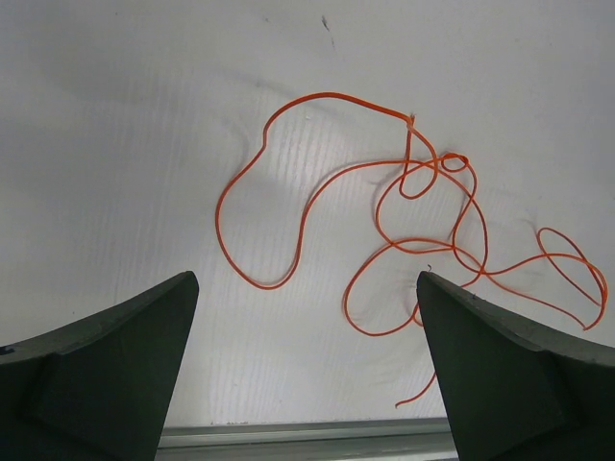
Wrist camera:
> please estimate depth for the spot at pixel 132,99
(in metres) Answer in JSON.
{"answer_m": 0.189}
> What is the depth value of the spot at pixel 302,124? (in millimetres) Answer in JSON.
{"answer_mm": 219}
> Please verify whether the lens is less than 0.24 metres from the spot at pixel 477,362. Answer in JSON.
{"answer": true}
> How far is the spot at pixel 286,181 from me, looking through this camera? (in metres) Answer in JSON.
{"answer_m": 0.227}
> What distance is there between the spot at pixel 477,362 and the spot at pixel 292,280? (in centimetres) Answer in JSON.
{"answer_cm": 16.1}
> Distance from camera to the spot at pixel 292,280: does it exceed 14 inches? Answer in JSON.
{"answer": false}
